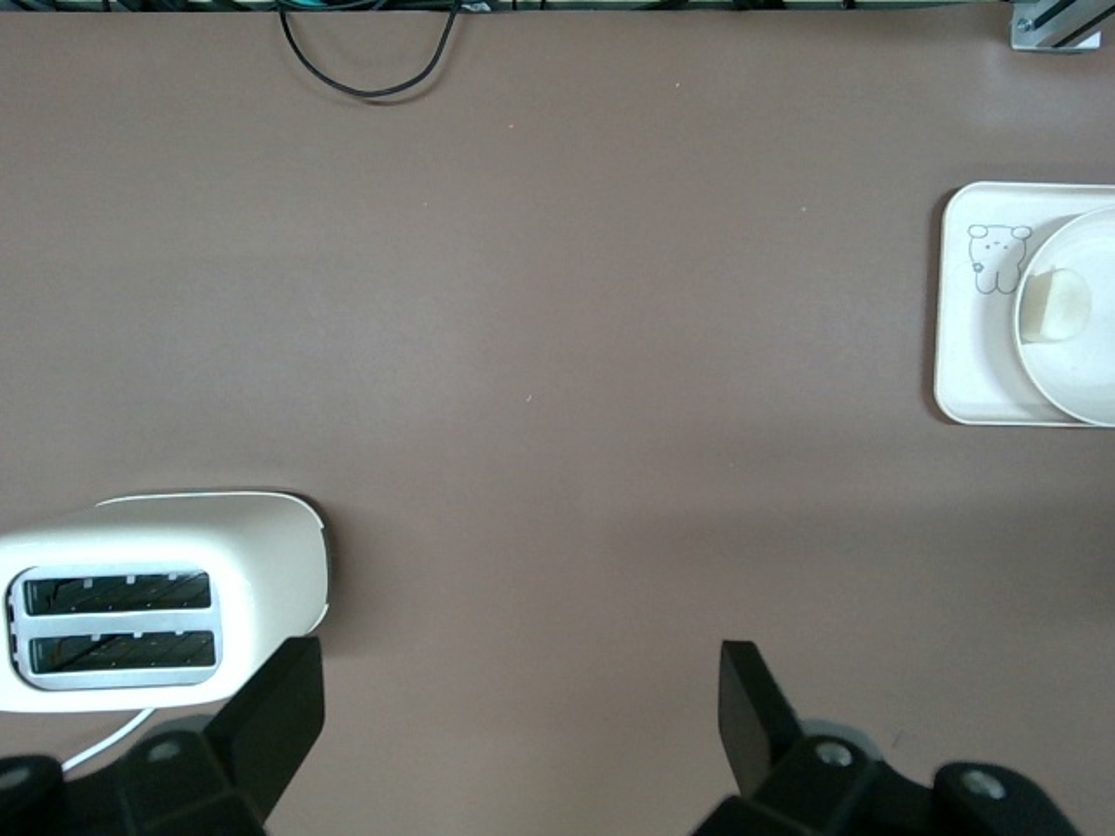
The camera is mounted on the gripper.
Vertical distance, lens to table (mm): 622
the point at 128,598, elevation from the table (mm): 134
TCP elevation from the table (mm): 461
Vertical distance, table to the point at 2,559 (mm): 165
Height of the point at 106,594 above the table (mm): 134
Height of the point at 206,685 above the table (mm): 147
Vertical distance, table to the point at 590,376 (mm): 0
